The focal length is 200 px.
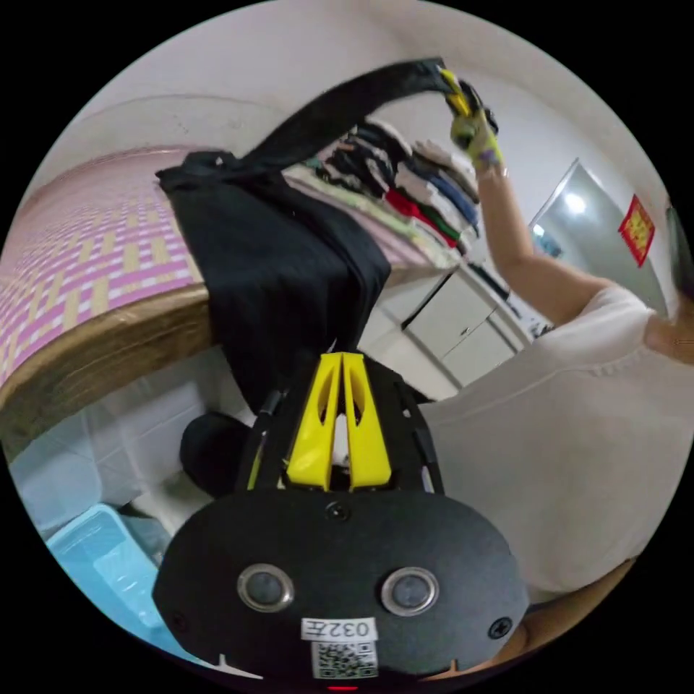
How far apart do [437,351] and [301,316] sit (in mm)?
1605

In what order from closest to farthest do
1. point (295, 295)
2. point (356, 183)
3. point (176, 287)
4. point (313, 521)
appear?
point (313, 521) < point (176, 287) < point (295, 295) < point (356, 183)

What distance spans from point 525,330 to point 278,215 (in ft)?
5.437

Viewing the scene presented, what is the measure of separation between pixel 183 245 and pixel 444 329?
5.430 ft

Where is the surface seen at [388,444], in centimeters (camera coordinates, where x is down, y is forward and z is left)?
(3.3, 7.1, -1.5)

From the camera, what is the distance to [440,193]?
1.875 feet

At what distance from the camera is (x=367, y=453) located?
0.068 meters

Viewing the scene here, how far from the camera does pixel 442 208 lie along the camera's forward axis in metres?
0.619

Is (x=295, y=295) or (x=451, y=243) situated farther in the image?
(x=451, y=243)

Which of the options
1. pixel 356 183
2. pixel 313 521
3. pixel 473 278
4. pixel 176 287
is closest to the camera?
pixel 313 521

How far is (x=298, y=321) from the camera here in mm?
217

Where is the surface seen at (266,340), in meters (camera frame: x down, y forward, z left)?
(-0.014, 0.193, 0.081)

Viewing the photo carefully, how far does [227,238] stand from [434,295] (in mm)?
1558

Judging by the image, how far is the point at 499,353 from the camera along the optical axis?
128.7 cm

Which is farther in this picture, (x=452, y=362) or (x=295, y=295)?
(x=452, y=362)

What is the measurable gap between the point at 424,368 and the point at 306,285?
1508 millimetres

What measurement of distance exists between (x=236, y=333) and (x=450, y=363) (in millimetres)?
1700

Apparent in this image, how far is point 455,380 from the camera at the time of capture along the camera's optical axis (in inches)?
62.57

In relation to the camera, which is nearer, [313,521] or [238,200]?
[313,521]

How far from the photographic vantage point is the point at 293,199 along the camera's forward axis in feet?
0.832

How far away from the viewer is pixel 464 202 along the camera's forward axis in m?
0.608

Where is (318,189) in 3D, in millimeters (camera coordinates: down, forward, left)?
(-708, 700, 127)

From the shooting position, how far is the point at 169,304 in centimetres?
10.6
